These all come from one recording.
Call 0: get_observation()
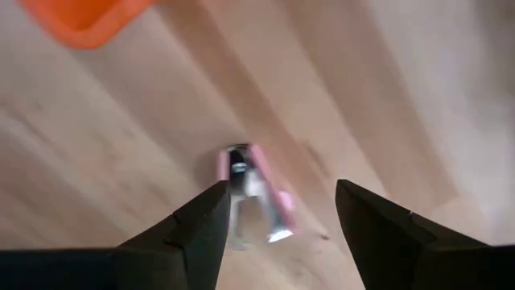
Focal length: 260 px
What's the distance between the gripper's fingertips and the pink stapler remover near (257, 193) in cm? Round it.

about 3 cm

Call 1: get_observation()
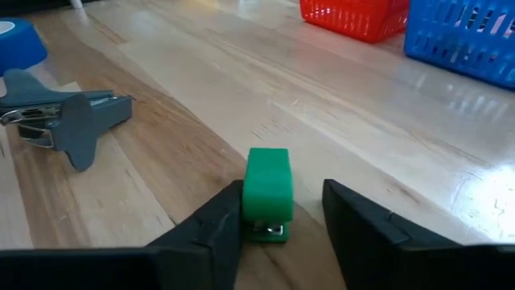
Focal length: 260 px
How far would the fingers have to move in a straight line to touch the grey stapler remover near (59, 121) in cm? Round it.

about 10 cm

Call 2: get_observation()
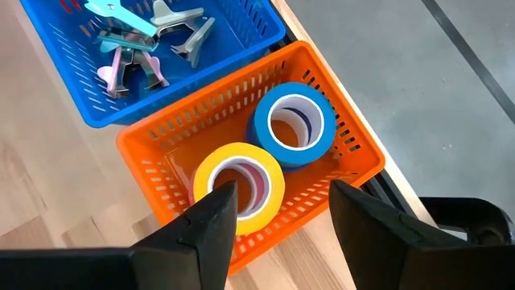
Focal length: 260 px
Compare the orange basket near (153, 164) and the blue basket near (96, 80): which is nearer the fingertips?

the orange basket

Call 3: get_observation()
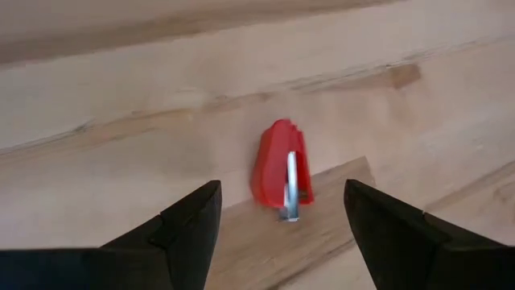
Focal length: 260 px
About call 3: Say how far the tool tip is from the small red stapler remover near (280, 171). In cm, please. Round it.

about 1 cm

